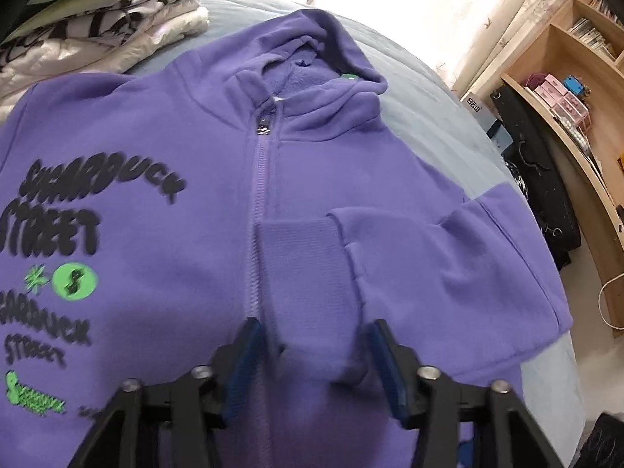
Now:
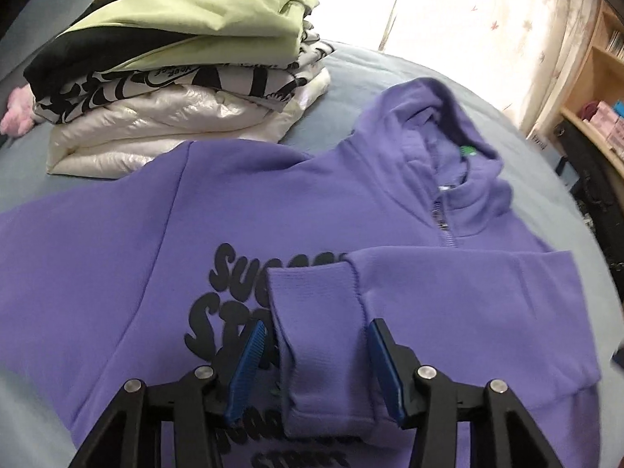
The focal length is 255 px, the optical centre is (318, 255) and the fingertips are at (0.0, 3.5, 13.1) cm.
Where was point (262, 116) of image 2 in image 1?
[102, 52]
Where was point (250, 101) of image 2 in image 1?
[91, 42]
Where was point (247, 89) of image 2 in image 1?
[86, 32]
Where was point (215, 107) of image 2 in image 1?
[57, 52]
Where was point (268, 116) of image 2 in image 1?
[109, 51]
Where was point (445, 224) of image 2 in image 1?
[266, 128]
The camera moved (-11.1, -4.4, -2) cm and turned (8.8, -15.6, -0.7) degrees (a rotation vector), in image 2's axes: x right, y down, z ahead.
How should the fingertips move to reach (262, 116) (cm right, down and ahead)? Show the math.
Same point in image 1: (102, 52)
Lens distortion: too large to triangulate
Estimated depth ≈ 19.9 cm
Right of the camera ≈ -5.0 cm
Down from the camera ≈ -12.4 cm
From the fingertips = (right, down, depth) - fingertips = (-5.0, -12.4, 19.9) - (0.0, 3.5, 13.1) = (-5.0, -15.9, 6.8) cm
Between the fingers? no
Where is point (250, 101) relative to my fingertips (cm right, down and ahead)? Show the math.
Same point in image 1: (91, 42)
Lens distortion: too large to triangulate
Estimated depth ≈ 18.2 cm
Right of the camera ≈ -5.8 cm
Down from the camera ≈ -13.1 cm
From the fingertips = (right, down, depth) - fingertips = (-5.8, -13.1, 18.2) - (0.0, 3.5, 13.1) = (-5.8, -16.6, 5.1) cm
Between the fingers? no
